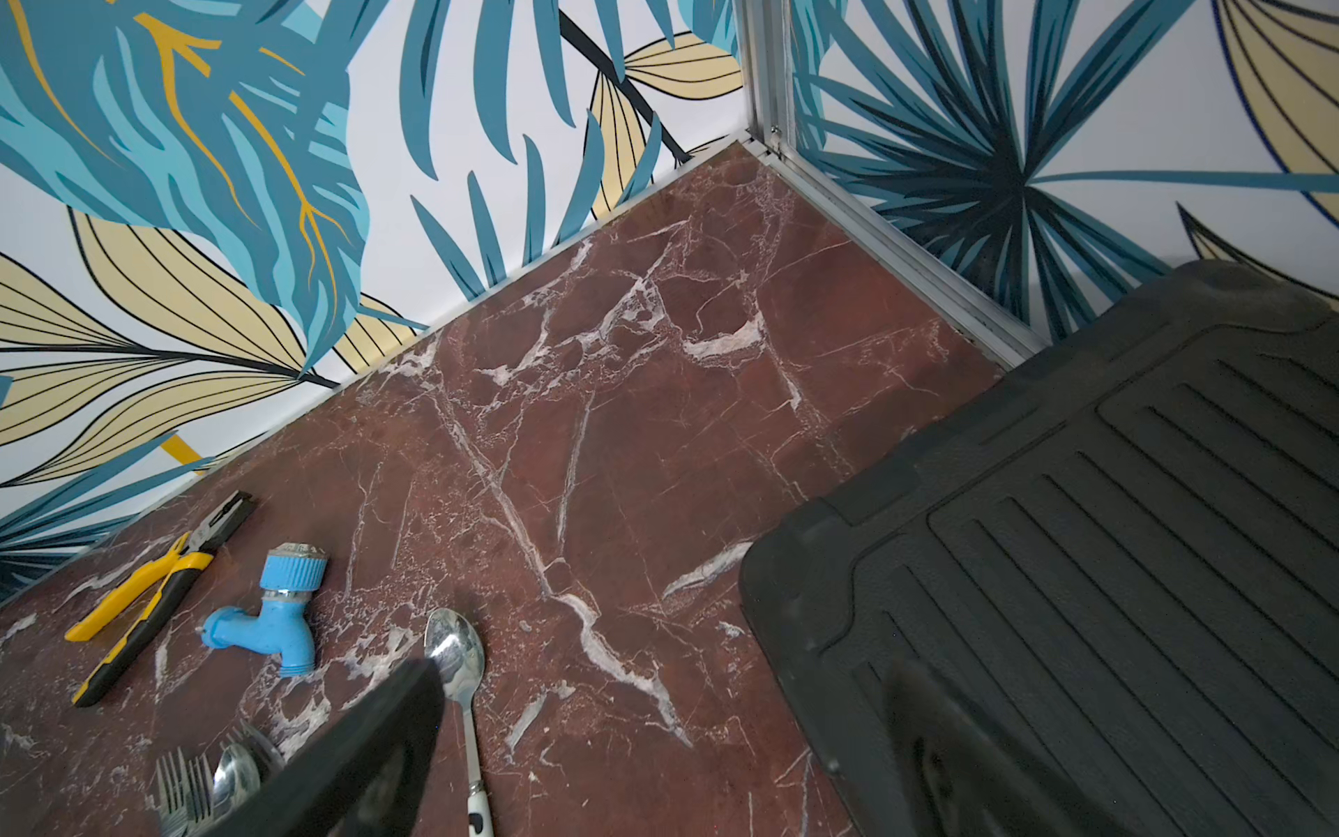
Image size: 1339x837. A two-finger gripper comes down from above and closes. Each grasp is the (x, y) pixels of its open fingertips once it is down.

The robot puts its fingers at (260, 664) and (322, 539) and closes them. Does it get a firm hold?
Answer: Yes

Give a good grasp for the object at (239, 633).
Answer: [[257, 667], [320, 536]]

